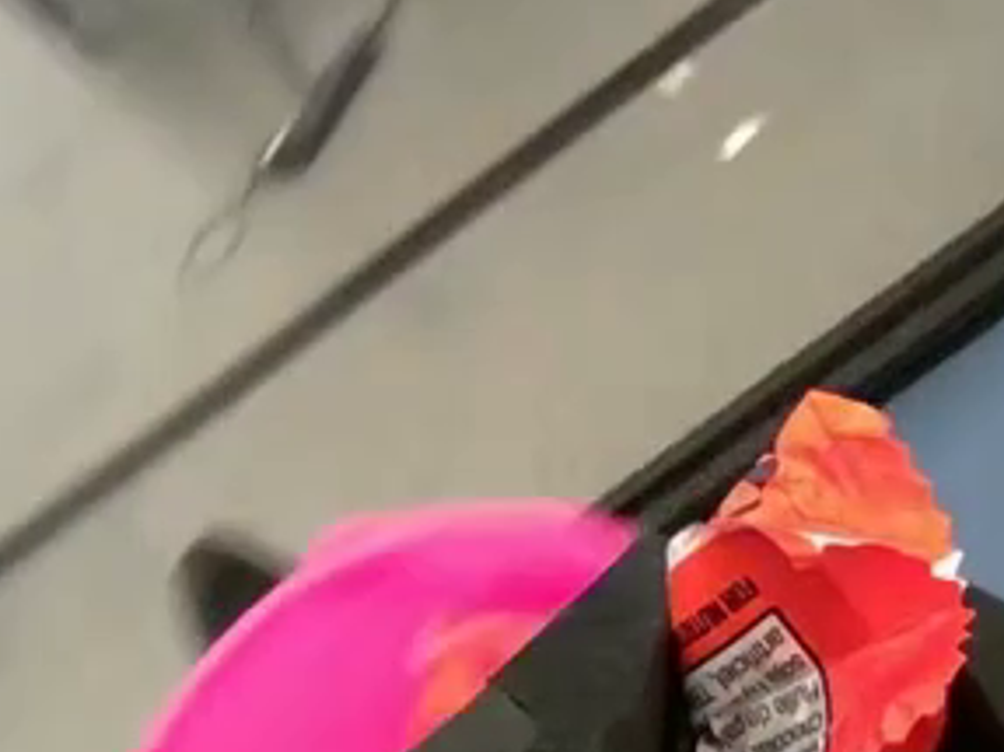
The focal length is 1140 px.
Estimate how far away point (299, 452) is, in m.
1.599
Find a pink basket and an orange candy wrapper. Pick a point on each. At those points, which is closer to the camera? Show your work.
Pink basket: pixel (421, 589), depth ~ 22.5 cm
Orange candy wrapper: pixel (809, 578), depth ~ 8.0 cm
Comparison: 8.0 < 22.5
Answer: orange candy wrapper
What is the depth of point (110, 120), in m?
2.206
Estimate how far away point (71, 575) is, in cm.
166.1
